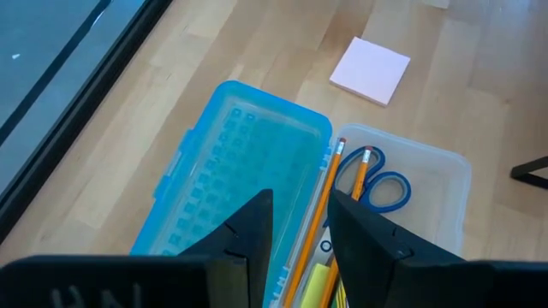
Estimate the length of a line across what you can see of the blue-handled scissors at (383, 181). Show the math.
Physical size ≈ 4.6 cm
Edge pixels: (366, 177), (410, 188)
Size in the image = √((410 - 366)² + (188 - 177)²) = 45 px
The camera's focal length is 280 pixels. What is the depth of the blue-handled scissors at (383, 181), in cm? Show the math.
Distance from the camera = focal length × physical size / size in the image = 280 × 4.6 / 45 = 28.6 cm
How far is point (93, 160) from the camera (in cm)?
33.8
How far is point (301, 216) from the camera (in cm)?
28.8
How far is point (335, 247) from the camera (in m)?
0.096
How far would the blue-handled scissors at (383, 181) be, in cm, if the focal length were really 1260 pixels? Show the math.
Distance from the camera = focal length × physical size / size in the image = 1260 × 4.6 / 45 = 128.8 cm
